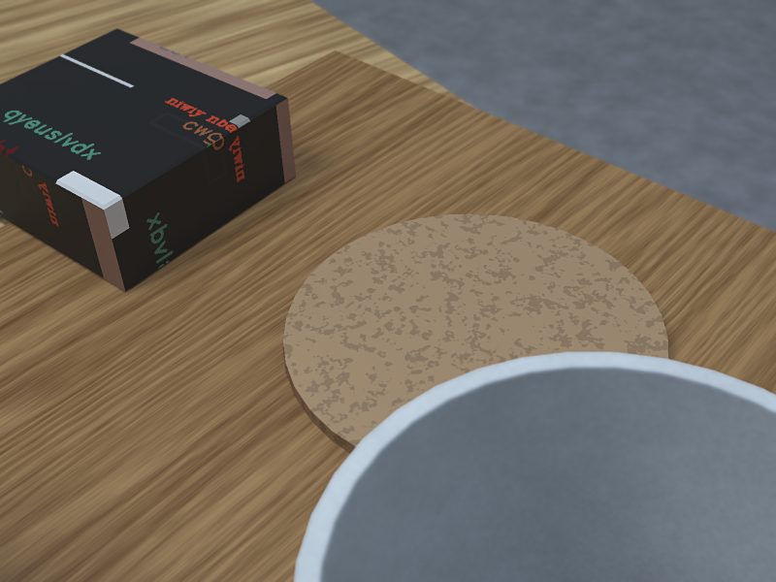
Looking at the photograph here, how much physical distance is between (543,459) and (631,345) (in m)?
0.12

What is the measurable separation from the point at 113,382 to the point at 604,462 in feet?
0.50

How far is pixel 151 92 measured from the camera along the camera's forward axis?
312mm

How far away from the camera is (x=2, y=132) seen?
0.971 ft

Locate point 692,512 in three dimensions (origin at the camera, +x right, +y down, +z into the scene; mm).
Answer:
(46, 33, 148)

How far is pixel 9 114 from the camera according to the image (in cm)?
30.4

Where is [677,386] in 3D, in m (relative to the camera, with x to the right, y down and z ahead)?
(0.041, 0.013, 0.139)

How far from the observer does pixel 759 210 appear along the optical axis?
1.62 m

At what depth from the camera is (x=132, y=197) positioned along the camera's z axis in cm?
27.3

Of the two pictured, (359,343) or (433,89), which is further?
(433,89)

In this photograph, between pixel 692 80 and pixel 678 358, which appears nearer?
pixel 678 358

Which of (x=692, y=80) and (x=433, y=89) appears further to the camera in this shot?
(x=692, y=80)

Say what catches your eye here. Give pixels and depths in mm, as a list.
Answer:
- box (135, 153): 285 mm

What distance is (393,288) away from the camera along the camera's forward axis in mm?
278

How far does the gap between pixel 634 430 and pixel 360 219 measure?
6.94 inches

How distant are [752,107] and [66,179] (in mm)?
1794

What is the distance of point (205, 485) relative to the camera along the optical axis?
0.23 m

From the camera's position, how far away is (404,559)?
0.468 ft
